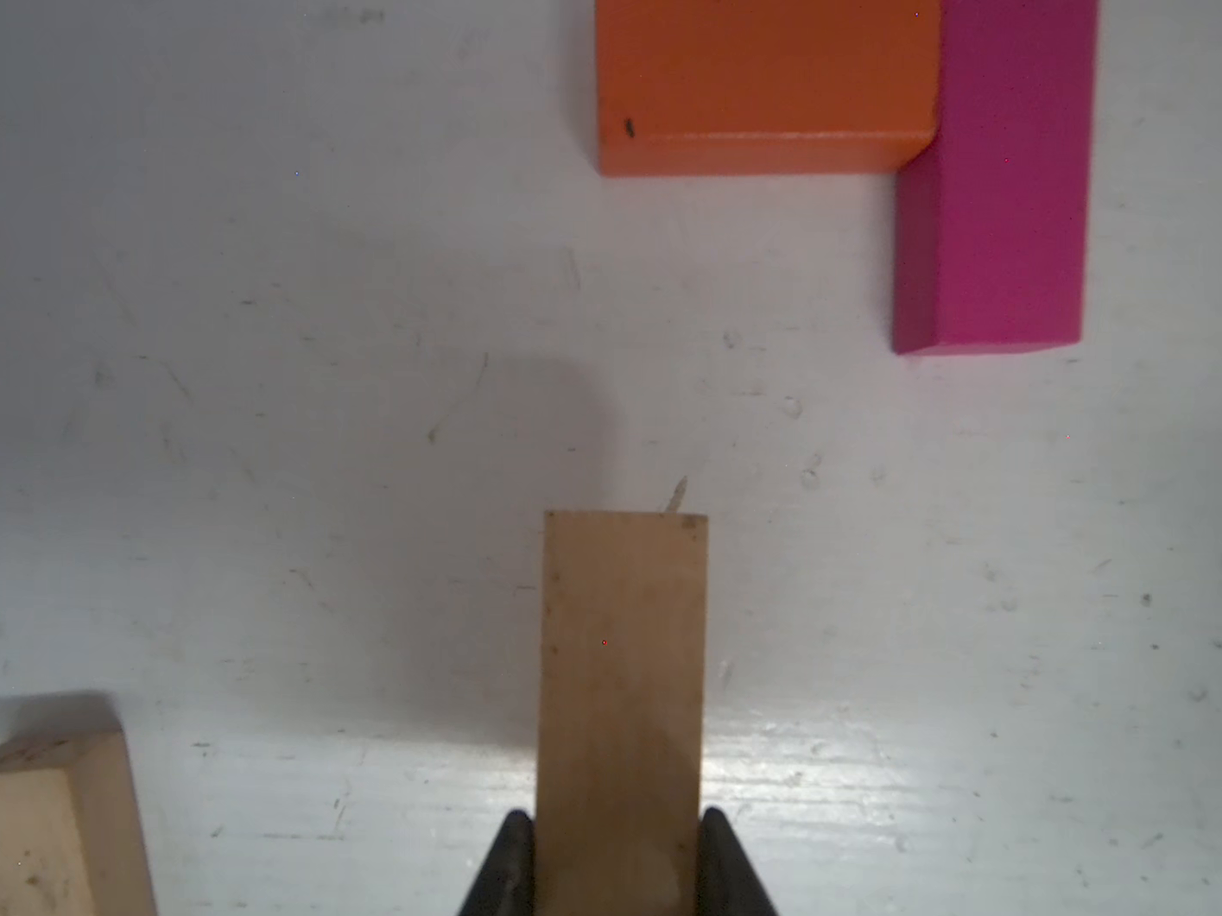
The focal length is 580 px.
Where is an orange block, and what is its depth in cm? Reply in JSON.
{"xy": [762, 79], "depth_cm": 10.0}
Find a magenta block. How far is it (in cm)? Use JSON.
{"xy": [991, 181], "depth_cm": 10.2}
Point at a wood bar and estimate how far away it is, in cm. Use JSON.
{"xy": [620, 719], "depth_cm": 8.4}
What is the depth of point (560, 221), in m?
0.114
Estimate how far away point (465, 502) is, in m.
0.120
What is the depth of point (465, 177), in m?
0.113
